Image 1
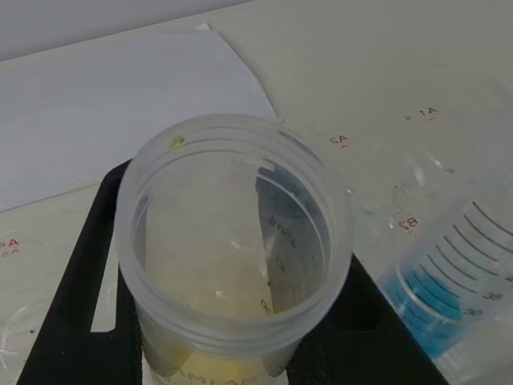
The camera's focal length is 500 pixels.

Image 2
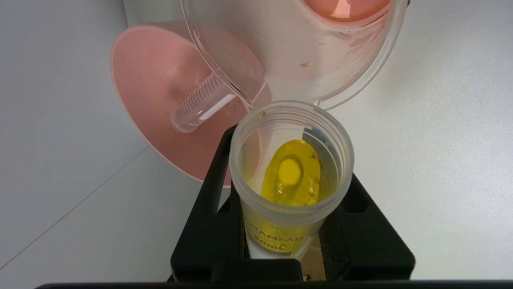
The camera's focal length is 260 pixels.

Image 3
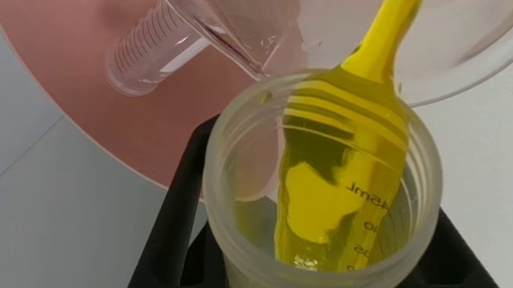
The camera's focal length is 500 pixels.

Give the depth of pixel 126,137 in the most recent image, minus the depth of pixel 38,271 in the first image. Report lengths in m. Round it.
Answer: 0.06m
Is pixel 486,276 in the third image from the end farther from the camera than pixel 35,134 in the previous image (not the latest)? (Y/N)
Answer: N
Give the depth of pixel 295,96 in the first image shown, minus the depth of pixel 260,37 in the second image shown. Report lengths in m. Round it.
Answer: 0.08m
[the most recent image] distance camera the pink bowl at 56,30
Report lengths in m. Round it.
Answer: 0.25m
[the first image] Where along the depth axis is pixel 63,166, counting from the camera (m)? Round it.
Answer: 0.24m
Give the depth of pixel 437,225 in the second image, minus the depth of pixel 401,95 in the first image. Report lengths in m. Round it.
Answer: -0.06m
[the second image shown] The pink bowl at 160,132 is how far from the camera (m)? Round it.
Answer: 0.27m
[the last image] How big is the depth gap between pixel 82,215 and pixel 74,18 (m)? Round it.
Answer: 0.26m
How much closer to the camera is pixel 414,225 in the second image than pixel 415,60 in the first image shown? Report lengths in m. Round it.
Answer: 0.07m
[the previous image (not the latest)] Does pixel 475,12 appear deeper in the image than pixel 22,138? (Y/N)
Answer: N
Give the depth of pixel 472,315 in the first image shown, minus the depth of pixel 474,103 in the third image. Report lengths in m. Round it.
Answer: -0.08m
